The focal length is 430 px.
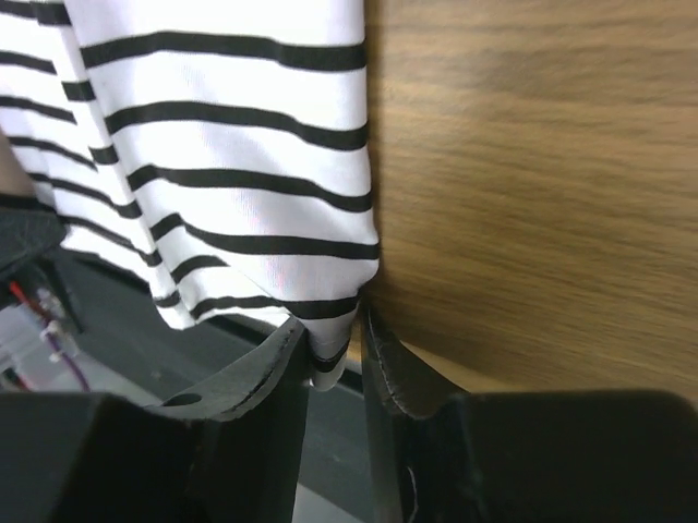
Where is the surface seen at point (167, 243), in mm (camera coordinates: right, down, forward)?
(-69, -8, 161)

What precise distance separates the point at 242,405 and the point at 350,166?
0.063m

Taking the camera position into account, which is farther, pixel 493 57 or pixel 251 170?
pixel 251 170

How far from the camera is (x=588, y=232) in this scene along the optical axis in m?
0.094

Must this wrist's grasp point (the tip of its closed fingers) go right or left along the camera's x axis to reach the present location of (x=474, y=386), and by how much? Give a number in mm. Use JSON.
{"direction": "right", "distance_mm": 46}

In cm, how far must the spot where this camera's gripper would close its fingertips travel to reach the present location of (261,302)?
2.8

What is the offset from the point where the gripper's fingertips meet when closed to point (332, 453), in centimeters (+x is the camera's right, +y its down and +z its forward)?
(-0.5, 7.9, 7.4)

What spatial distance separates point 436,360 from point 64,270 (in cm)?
26.8

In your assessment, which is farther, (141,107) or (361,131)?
(141,107)

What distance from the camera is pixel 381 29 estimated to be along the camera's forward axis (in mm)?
92

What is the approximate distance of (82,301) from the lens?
11.95 inches

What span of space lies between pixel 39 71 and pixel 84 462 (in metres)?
0.175

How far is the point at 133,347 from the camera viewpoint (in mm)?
298

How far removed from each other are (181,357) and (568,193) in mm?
239

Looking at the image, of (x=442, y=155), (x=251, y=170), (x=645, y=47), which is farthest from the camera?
(x=251, y=170)

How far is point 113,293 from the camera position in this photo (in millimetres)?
264

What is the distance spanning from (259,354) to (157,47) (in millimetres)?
88

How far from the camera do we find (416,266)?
124 millimetres

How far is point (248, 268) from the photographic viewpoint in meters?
0.139

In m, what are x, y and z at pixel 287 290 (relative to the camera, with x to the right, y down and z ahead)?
(-0.020, 0.008, 0.134)

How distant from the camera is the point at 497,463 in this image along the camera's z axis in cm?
3.1

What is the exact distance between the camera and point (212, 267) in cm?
16.0

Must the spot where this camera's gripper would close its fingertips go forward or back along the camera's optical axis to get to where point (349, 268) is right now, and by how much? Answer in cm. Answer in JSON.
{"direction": "back", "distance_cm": 2.1}

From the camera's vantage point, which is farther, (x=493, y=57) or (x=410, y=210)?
(x=410, y=210)

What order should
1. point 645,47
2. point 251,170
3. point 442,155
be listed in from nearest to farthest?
1. point 645,47
2. point 442,155
3. point 251,170

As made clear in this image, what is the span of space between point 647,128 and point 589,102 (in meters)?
0.011

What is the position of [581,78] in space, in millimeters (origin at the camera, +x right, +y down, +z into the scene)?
(42, -34, 78)
